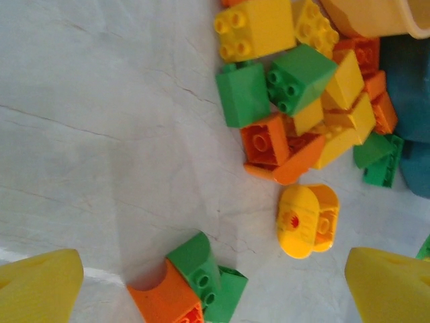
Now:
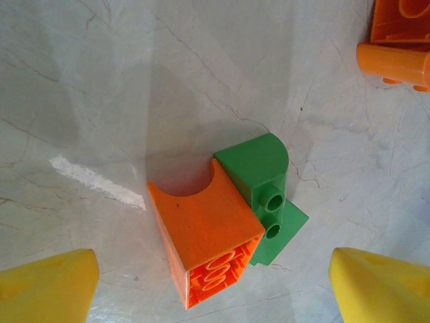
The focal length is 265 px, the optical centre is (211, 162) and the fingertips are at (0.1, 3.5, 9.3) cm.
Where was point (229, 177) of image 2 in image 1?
[176, 270]
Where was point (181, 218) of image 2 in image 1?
[149, 305]
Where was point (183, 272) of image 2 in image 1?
out of view
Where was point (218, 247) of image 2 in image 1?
[171, 318]
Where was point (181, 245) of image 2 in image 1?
[150, 322]
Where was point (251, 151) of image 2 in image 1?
[188, 249]
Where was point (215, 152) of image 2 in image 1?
[166, 254]
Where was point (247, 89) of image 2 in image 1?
[177, 213]
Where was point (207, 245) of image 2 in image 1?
[165, 318]
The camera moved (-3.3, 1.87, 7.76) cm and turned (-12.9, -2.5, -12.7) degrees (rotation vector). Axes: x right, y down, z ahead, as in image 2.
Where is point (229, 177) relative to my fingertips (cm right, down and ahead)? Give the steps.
Same point in image 1: (176, 270)
Lens distortion: small
With the camera's turn undone = (176, 270) rotated by (12.9, 2.5, 12.7) degrees = (174, 197)
Parallax in x = 174 − 229 = -55 px
Pixels from centre = 174 − 211 = -37 px
Depth = (focal length × move right − pixels from centre × move ahead) ÷ parallax = (265 × (-3.3) − (-37) × 7.76) ÷ (-55) = (-874.5 − (-287.12)) ÷ (-55) = -587.38 ÷ (-55) = 10.7 cm
Right of the camera = (x − centre x) × depth ÷ focal length = (229 − 211) × 10.7 ÷ 265 = 0.7 cm
Down from the camera = (y − centre y) × depth ÷ focal length = (177 − 162) × 10.7 ÷ 265 = 0.6 cm
From the fingertips = (right, down, depth) − fingertips = (0.7, 0.6, 10.7) − (0.1, 3.5, 9.3) = (0.6, -2.9, 1.4) cm
Between the fingers? no
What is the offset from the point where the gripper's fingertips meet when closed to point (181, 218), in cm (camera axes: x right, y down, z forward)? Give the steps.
Same point in image 1: (149, 305)
Lens distortion: small
With the camera's turn undone = (149, 305) rotated by (12.9, 2.5, 12.7) degrees = (145, 221)
Parallax in x = 145 − 181 = -36 px
Pixels from centre = 145 − 211 = -66 px
Depth = (focal length × move right − pixels from centre × move ahead) ÷ parallax = (265 × (-3.3) − (-66) × 7.76) ÷ (-36) = (-874.5 − (-512.16)) ÷ (-36) = -362.34 ÷ (-36) = 10.1 cm
Right of the camera = (x − centre x) × depth ÷ focal length = (181 − 211) × 10.1 ÷ 265 = -1.1 cm
Down from the camera = (y − centre y) × depth ÷ focal length = (218 − 162) × 10.1 ÷ 265 = 2.1 cm
From the fingertips = (right, down, depth) − fingertips = (-1.1, 2.1, 10.1) − (0.1, 3.5, 9.3) = (-1.2, -1.4, 0.8) cm
Between the fingers? maybe
